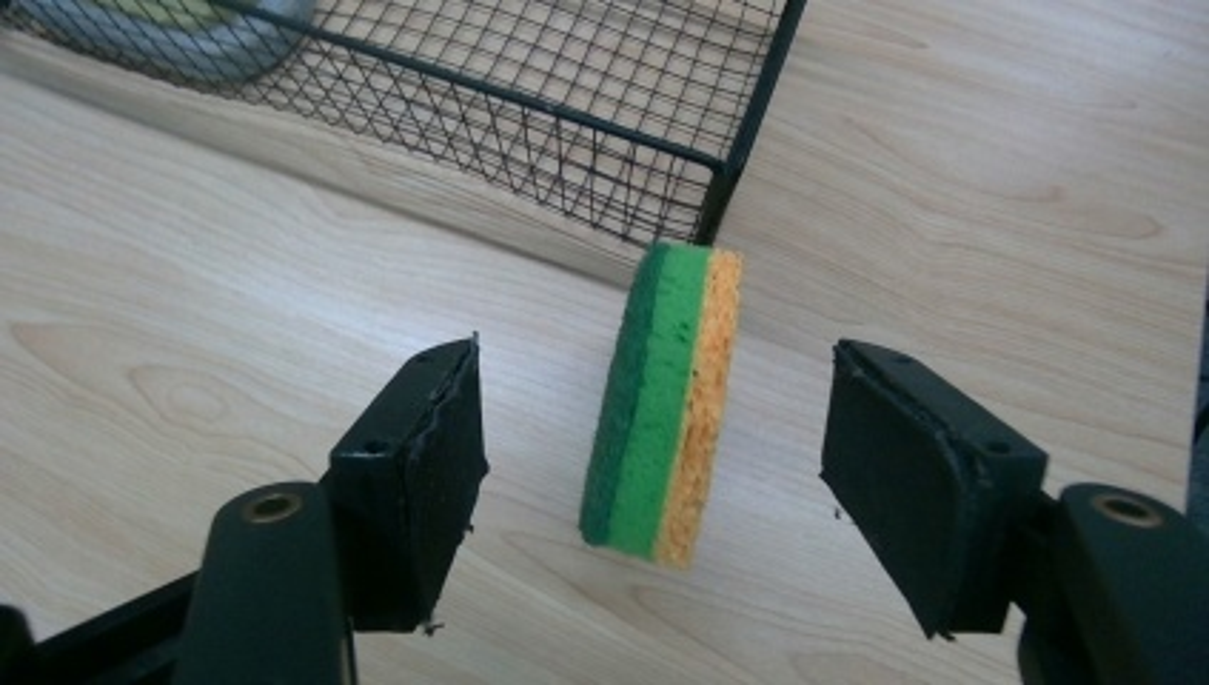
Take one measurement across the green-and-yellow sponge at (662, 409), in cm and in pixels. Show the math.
True size ≈ 7.2 cm
Endpoints: (632, 551), (697, 250)
Size in pixels = √((697 - 632)² + (551 - 250)²) = 308 px
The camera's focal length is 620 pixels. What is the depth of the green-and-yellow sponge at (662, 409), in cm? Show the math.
Depth = focal length × true size / size in pixels = 620 × 7.2 / 308 = 14.5 cm
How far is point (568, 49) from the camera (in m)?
0.296
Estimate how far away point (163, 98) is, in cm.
29.1
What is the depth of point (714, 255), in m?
0.151
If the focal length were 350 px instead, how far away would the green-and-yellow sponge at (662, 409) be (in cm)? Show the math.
Depth = focal length × true size / size in pixels = 350 × 7.2 / 308 = 8.2 cm
